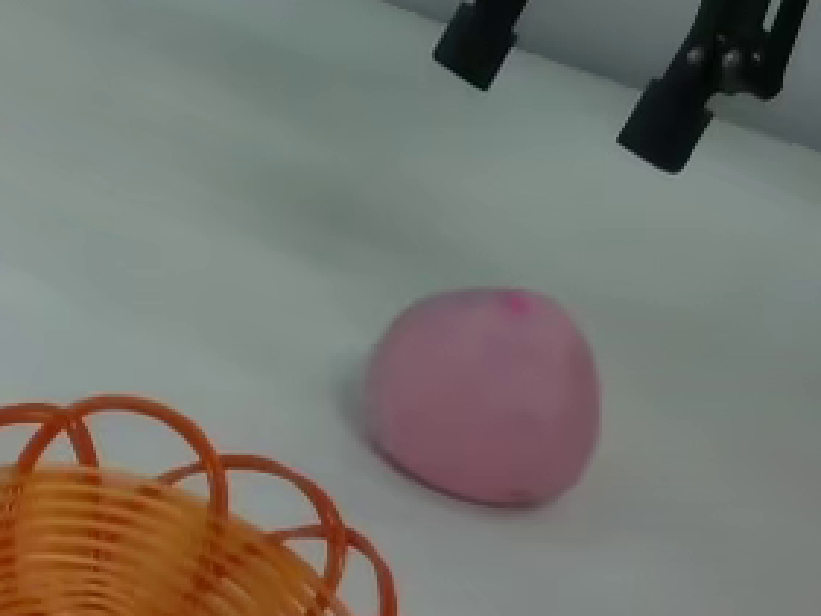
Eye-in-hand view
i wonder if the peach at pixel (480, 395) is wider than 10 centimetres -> nope
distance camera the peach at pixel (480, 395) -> about 0.462 metres
